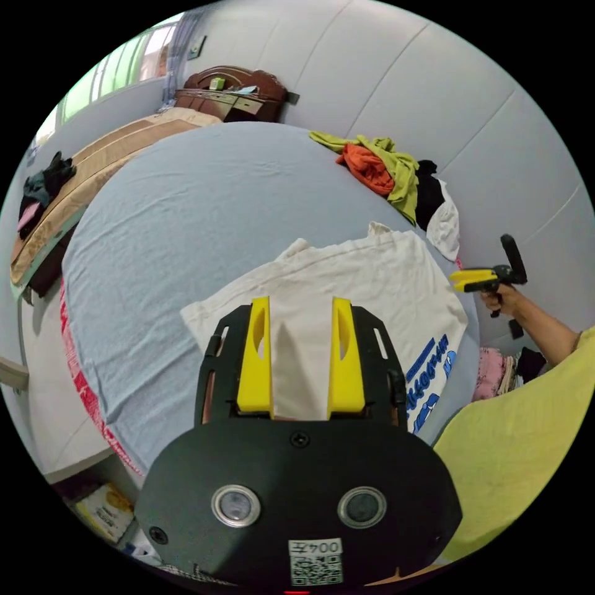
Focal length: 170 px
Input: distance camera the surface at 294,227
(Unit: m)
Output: ~0.346 m
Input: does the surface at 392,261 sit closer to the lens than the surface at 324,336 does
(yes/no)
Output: no
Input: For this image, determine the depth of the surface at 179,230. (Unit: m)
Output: ~0.257 m
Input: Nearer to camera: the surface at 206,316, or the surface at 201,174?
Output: the surface at 206,316
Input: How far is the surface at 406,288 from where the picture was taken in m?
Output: ~0.388 m
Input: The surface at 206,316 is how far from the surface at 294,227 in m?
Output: ~0.245 m
